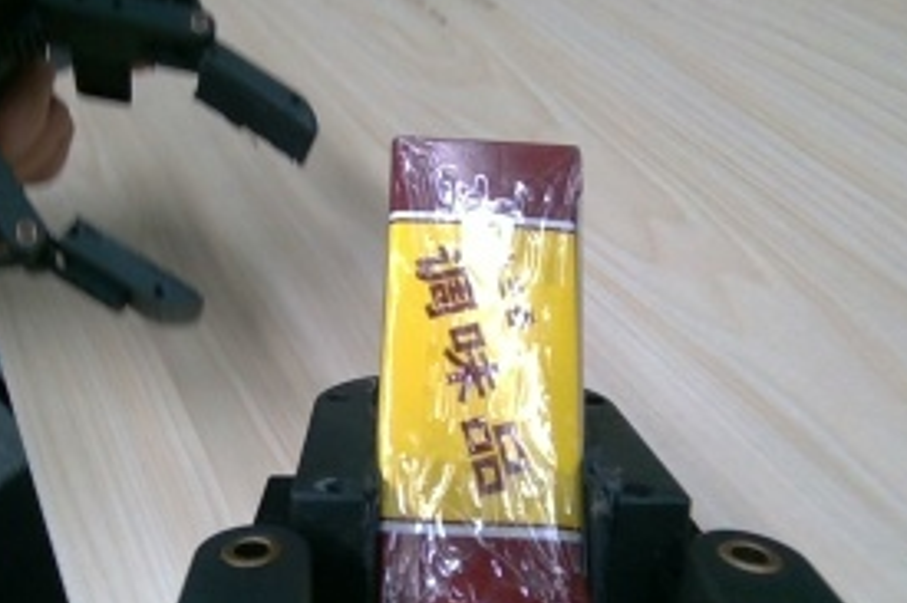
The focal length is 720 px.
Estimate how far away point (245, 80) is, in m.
0.216
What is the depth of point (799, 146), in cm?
28.0
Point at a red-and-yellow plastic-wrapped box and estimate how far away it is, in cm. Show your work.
Pixel: (479, 416)
Edges: (379, 399), (580, 395)
Span in the image = √((580 − 379)² + (399 − 395)²) = 201 px
Actual span ≈ 2.4 cm
Distance from the camera = focal length × actual span ÷ span in the image = 720 × 2.4 ÷ 201 = 8.6 cm
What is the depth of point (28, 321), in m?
0.307
